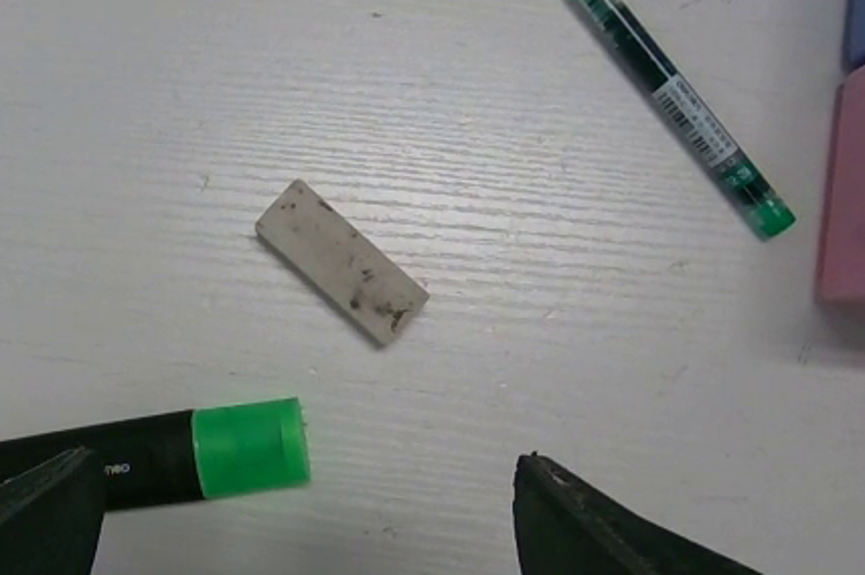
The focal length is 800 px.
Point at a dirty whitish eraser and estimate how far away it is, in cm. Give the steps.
Position in the image: (300, 227)
Endpoints: (274, 203), (408, 323)
Apparent size = sqrt((408 - 274)^2 + (323 - 203)^2) = 180 px
True size ≈ 5.4 cm
Distance = focal length * true size / apparent size = 800 * 5.4 / 180 = 24.0 cm
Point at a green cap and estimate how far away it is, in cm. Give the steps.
Position in the image: (252, 446)
Endpoints: (196, 455), (305, 441)
Apparent size = sqrt((305 - 196)^2 + (455 - 441)^2) = 110 px
True size ≈ 3.2 cm
Distance = focal length * true size / apparent size = 800 * 3.2 / 110 = 23.3 cm
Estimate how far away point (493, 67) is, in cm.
24.8
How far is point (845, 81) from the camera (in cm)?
24.5
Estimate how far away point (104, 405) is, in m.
0.250
